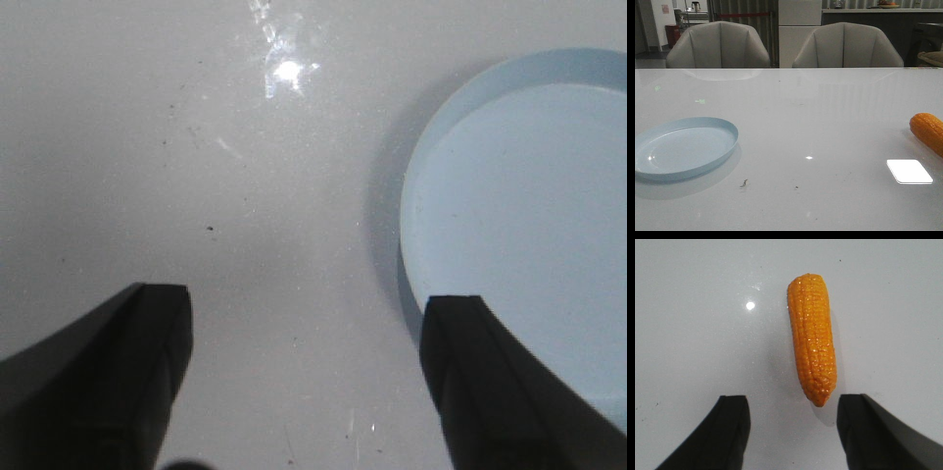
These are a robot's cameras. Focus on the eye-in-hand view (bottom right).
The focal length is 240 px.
Find the true width of the orange-yellow kernelled corn cob at (813, 337). Give it in inches.

1.5 in.

Figure out the length of the orange-yellow kernelled corn cob at (813, 337). Give it in inches.

5.2 in.

